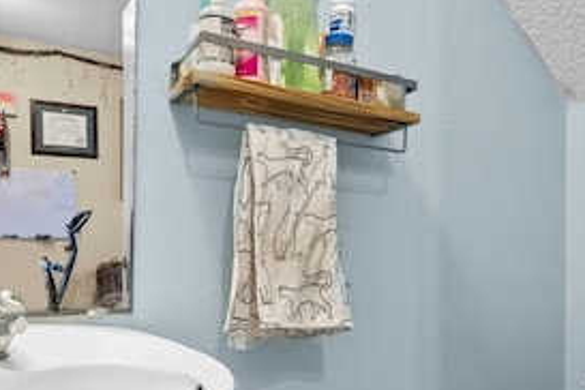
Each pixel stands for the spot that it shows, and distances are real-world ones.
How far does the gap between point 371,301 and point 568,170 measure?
2.32 feet

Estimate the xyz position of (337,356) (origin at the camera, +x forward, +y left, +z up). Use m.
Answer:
(1.13, -0.09, -0.33)

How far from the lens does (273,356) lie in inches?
42.3

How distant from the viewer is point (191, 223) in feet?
3.39

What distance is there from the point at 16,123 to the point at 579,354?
4.44 feet

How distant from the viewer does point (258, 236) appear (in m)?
0.98

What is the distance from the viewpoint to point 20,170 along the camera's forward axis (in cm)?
94

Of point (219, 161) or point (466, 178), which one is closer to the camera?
point (219, 161)

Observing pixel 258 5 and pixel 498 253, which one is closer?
pixel 258 5

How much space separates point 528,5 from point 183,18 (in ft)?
2.71

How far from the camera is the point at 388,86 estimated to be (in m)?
1.14

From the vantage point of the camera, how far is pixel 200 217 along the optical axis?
104 centimetres

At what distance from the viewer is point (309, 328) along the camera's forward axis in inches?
38.8

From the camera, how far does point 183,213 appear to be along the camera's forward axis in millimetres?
1029

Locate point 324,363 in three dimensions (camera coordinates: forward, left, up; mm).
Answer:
(1121, -67, -335)

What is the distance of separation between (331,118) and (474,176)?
0.43m

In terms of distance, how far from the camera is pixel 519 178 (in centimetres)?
141

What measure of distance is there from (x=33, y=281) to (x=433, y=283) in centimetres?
79

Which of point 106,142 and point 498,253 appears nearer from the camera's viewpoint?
point 106,142

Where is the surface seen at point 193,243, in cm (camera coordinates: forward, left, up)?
(103, 17, -9)

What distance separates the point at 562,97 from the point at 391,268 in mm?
715
